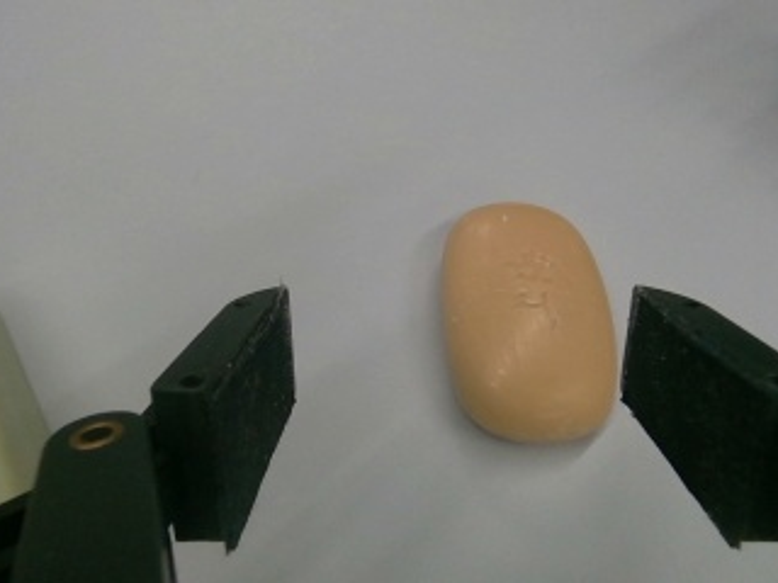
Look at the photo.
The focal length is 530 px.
estimated width of the soap bar: 55 millimeters
